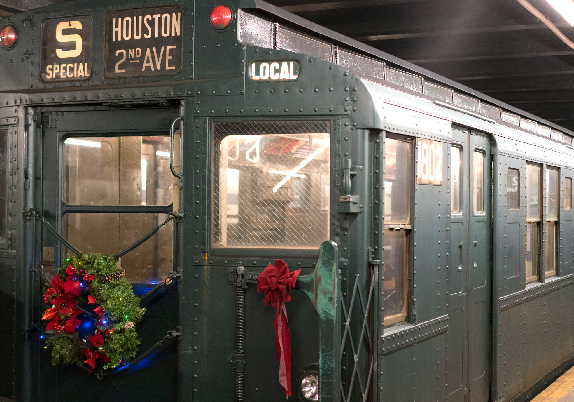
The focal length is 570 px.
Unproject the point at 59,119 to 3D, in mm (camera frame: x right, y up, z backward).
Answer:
(-1735, 620, -4359)

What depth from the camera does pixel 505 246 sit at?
237 inches

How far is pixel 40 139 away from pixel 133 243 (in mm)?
1084

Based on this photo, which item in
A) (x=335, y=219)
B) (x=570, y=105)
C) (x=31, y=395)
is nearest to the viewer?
(x=335, y=219)

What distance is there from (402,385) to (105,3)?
3.47 metres

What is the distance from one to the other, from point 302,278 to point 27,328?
234 cm

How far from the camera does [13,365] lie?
14.5 ft

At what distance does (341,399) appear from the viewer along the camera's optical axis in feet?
11.8

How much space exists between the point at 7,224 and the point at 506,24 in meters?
5.64

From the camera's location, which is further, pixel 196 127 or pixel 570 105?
pixel 570 105

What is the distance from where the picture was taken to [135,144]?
4355 millimetres

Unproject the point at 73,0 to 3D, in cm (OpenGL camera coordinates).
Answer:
(-161, 151, -430)

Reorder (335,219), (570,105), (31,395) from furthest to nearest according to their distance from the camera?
(570,105)
(31,395)
(335,219)

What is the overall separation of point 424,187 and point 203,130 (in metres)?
1.72

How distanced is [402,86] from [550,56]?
4.46 metres

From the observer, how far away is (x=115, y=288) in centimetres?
402

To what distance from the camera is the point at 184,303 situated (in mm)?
3904

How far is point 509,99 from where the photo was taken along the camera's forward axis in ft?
36.7

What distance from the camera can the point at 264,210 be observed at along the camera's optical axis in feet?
12.6

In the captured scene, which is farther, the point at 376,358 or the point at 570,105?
the point at 570,105

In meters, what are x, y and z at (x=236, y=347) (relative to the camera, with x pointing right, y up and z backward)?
(-0.33, -0.97, -3.78)

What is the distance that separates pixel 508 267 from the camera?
6.08m
